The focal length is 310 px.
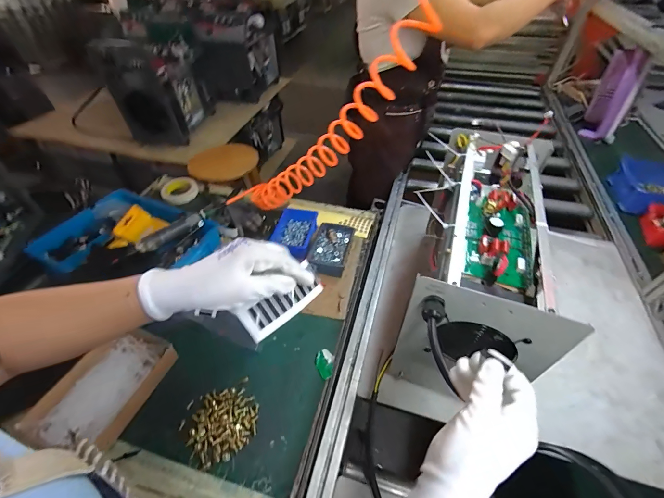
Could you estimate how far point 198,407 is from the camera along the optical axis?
56.1 centimetres

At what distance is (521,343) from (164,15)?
2382 millimetres

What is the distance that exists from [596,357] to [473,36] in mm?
799

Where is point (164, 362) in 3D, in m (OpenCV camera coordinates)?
(-0.320, 0.217, 0.588)

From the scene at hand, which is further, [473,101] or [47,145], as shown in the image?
[47,145]

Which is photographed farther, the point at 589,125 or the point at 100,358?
the point at 589,125

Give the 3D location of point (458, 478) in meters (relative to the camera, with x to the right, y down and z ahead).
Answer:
(0.100, 0.182, 0.244)

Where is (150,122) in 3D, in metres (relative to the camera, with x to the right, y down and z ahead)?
(-0.944, -0.659, 1.599)

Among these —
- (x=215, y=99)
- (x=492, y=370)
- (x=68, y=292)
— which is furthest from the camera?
(x=215, y=99)

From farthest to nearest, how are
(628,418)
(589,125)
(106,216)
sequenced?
1. (589,125)
2. (106,216)
3. (628,418)

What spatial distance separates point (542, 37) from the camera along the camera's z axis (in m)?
1.733

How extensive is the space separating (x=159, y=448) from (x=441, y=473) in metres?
0.485

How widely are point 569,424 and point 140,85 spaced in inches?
76.08

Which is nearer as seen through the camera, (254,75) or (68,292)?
(68,292)

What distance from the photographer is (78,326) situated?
12.42 inches

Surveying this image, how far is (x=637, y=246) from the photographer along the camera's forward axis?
891mm

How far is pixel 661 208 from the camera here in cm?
90.1

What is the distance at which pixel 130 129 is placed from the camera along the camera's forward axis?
164.7 cm

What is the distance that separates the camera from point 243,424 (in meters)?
0.538

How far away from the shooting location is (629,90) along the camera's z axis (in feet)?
3.768

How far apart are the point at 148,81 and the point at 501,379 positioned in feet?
5.804

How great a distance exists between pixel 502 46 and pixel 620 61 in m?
0.759

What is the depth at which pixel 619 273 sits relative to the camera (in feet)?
2.569
